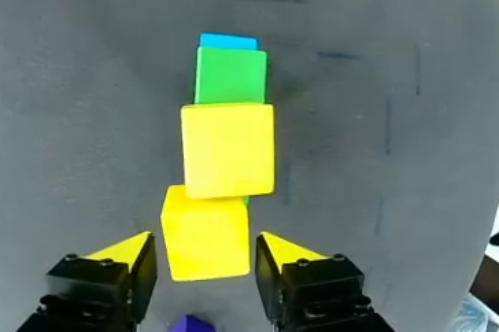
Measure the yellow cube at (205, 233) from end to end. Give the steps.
True size ~ 3.0 cm
Edges: (162, 233), (248, 233)
Size in the image = 248 - 162 = 86 px
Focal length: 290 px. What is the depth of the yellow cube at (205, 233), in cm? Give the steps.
Depth = focal length * true size / size in the image = 290 * 3.0 / 86 = 10.1 cm
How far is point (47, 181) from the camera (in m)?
0.18
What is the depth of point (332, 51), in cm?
17.7
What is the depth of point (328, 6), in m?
0.17
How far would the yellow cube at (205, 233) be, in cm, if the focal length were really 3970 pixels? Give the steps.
Depth = focal length * true size / size in the image = 3970 * 3.0 / 86 = 138.5 cm
